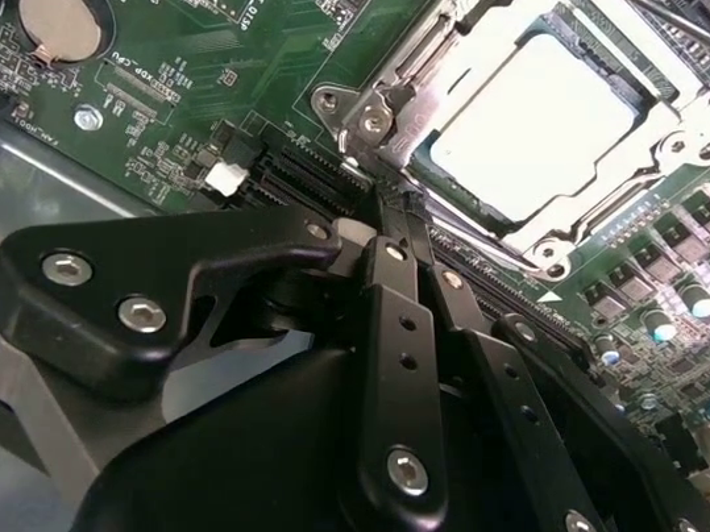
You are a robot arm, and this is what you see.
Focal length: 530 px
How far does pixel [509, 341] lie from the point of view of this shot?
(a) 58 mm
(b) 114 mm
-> b
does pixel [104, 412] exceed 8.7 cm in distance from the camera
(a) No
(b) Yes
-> a
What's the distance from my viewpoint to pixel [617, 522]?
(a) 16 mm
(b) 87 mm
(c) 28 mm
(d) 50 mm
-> b
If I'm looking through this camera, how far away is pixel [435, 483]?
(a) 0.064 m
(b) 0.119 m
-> a
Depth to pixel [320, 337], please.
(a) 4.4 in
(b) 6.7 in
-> a
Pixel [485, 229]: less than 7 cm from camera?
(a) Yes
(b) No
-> b
